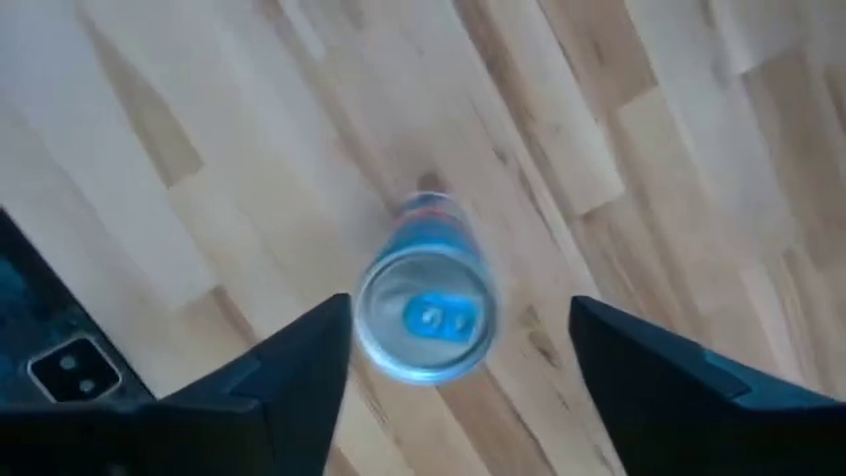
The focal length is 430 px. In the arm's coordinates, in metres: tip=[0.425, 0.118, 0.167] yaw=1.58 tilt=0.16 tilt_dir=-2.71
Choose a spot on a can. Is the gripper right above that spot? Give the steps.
Can: pixel (427, 296)
Going straight down, the gripper lands at: (469, 270)
Error right in the image ~ -0.014 m
Error up in the image ~ -0.010 m
Image right, in the arm's axes = (cos(yaw), sin(yaw)) = (cos(1.58), sin(1.58)) = (-0.009, 1.000)
Image up, in the arm's axes = (-sin(yaw), cos(yaw)) = (-1.000, -0.009)
Move = error right * image right + error up * image up = -0.014 * (-0.009, 1.000) + (-0.010) * (-1.000, -0.009) = (0.010, -0.014) m
New position = tip + move = (0.425, 0.118) + (0.010, -0.014) = (0.435, 0.104) m
Length of the move = sqrt(0.010**2 + (-0.014)**2) = 0.017 m
Lined up (within 0.02 m)? 0.017 < 0.02, so yes
